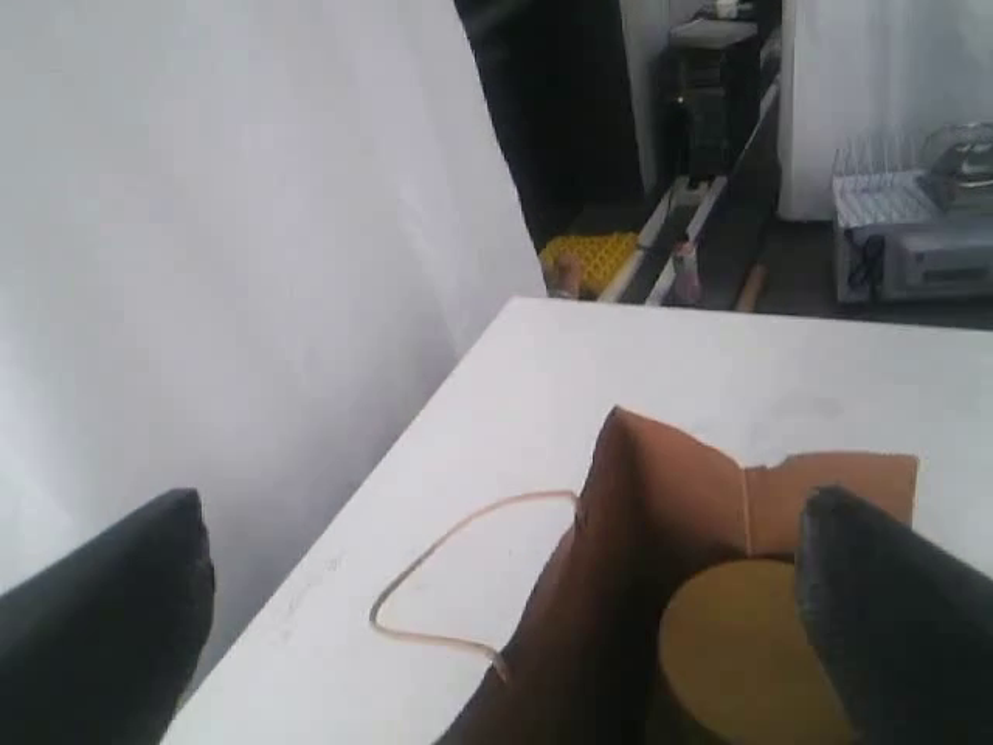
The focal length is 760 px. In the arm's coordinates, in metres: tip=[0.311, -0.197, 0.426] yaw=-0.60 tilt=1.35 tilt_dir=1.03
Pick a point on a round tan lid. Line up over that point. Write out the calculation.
Round tan lid: at (745, 654)
Where the gripper would land: below the picture
Gap right in the picture ~ 0.049 m
Gap up in the picture ~ 0.106 m
Picture right, in the arm's axes = (cos(yaw), sin(yaw)) = (cos(-0.60), sin(-0.60)) = (0.825, -0.565)
Picture up, in the arm's axes = (-sin(yaw), cos(yaw)) = (0.565, 0.825)
Move = gap right * picture right + gap up * picture up = 0.049 * (0.825, -0.565) + 0.106 * (0.565, 0.825) = (0.100, 0.060) m
Goal = tip + move = (0.311, -0.197) + (0.100, 0.060) = (0.411, -0.137) m
Length of the move = sqrt(0.100**2 + 0.060**2) = 0.117 m
Already lined up (within 0.02 m)? 0.117 >= 0.02, so no
